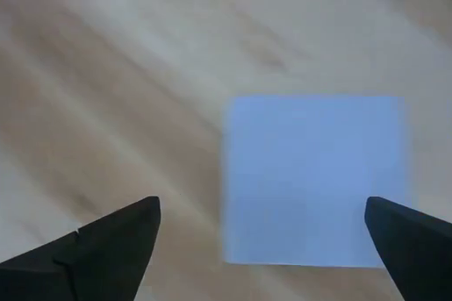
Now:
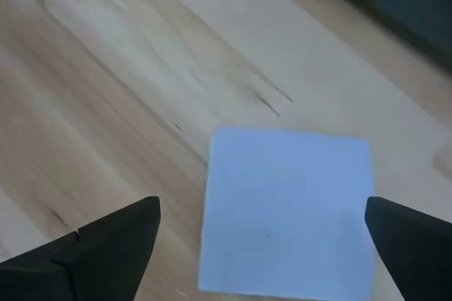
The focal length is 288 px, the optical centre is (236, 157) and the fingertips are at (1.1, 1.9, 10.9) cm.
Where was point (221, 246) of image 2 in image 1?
[244, 219]
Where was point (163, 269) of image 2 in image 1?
[190, 244]
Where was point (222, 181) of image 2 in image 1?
[239, 152]
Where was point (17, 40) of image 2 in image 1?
[22, 28]
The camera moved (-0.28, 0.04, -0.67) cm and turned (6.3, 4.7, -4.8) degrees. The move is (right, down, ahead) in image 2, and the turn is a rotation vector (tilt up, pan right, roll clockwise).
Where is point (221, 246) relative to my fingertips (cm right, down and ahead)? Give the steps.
Match in image 1: (244, 219)
Lens distortion: small
Corrected for the turn = (244, 219) rotated by (-6.3, -4.7, 4.8) degrees = (213, 253)
Shift in x = 213 − 221 = -8 px, too small to triangulate
Estimated depth ≈ 13.0 cm
Right of the camera = (x − centre x) × depth ÷ focal length = (221 − 236) × 13.0 ÷ 288 = -0.7 cm
Down from the camera = (y − centre y) × depth ÷ focal length = (246 − 157) × 13.0 ÷ 288 = 4.0 cm
From the fingertips = (right, down, depth) − fingertips = (-0.7, 4.0, 13.0) − (1.1, 1.9, 10.9) = (-1.8, 2.1, 2.1) cm
Between the fingers? no
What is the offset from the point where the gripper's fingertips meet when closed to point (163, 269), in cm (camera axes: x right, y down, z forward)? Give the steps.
Match in image 1: (190, 244)
Lens distortion: small
Corrected for the turn = (190, 244) rotated by (-6.3, -4.7, 4.8) degrees = (154, 276)
Shift in x = 154 − 163 = -9 px, too small to triangulate
Estimated depth ≈ 13.3 cm
Right of the camera = (x − centre x) × depth ÷ focal length = (163 − 236) × 13.3 ÷ 288 = -3.4 cm
Down from the camera = (y − centre y) × depth ÷ focal length = (269 − 157) × 13.3 ÷ 288 = 5.2 cm
From the fingertips = (right, down, depth) − fingertips = (-3.4, 5.2, 13.3) − (1.1, 1.9, 10.9) = (-4.5, 3.3, 2.4) cm
Between the fingers? no
